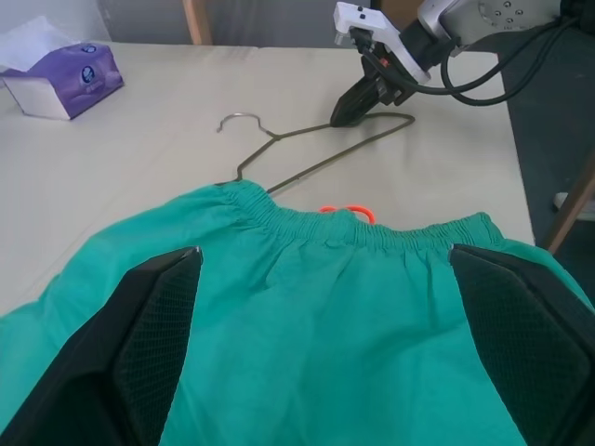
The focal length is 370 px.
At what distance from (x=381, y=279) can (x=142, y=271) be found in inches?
7.12

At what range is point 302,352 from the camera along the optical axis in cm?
20.9

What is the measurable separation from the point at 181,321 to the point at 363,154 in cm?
31.9

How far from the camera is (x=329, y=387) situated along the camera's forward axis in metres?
0.20

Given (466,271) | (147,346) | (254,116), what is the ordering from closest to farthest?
(147,346) < (466,271) < (254,116)

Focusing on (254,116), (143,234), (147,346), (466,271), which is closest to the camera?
(147,346)

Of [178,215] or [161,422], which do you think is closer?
[161,422]

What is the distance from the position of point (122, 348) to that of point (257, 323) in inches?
6.54

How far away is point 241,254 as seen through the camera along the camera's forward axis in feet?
0.85

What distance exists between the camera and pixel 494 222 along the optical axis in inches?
11.49

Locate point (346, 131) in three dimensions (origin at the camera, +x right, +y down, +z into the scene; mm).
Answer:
(56, -106, 413)

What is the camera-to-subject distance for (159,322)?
75mm

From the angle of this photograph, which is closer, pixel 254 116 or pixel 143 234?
pixel 143 234

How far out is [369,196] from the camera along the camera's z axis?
32.8 centimetres

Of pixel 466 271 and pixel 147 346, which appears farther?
pixel 466 271

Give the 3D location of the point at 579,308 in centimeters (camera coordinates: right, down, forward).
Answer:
(5.2, 1.5, 6.6)

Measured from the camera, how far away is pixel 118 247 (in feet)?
0.85

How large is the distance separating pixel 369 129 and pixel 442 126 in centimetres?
8.0

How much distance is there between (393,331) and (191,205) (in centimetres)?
17.1

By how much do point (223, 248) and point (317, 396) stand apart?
11.8 cm

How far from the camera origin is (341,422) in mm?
188

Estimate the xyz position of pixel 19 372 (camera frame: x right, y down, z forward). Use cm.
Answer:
(-16.3, 8.7, 21.5)

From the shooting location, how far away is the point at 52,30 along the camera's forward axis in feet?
1.79
